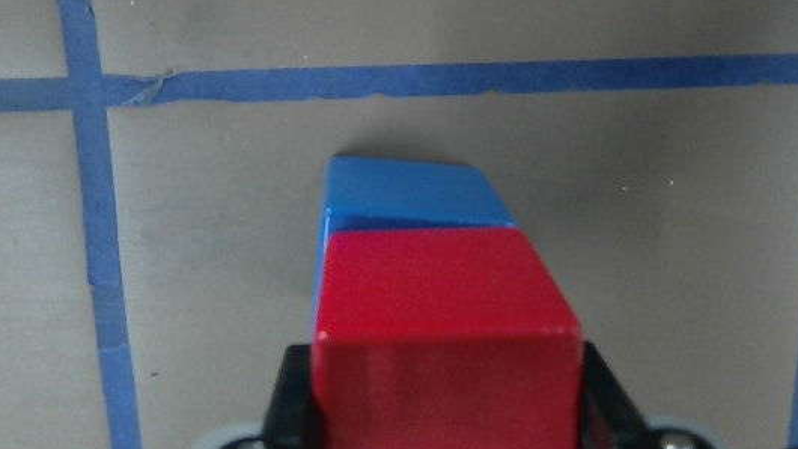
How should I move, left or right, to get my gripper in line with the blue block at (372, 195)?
left
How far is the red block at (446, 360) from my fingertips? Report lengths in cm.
3.8 centimetres
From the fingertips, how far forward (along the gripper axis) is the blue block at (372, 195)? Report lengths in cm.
2.8 centimetres
